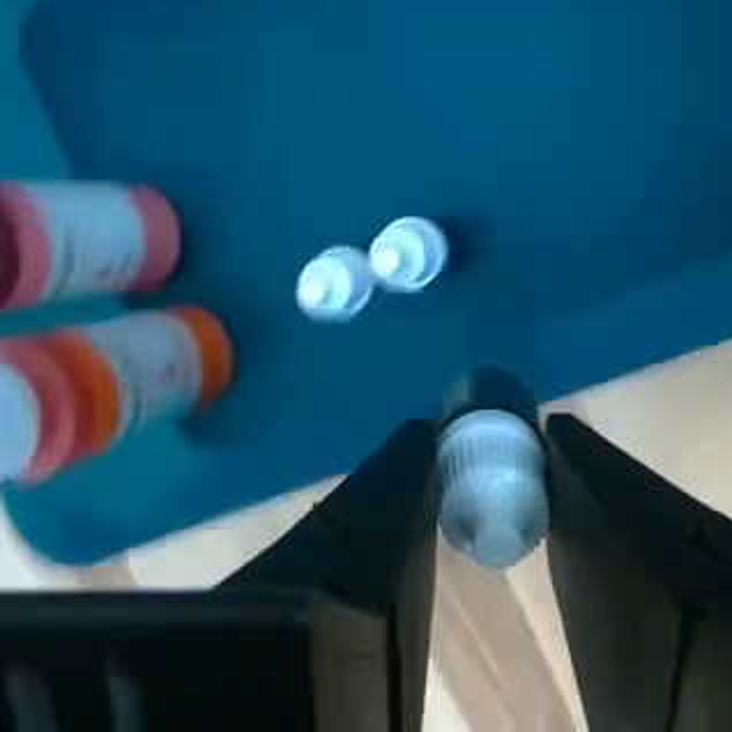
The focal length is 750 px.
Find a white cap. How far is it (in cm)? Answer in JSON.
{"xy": [493, 463], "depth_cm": 9.4}
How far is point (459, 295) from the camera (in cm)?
22.3
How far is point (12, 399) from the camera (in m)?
0.160
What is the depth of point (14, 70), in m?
0.248
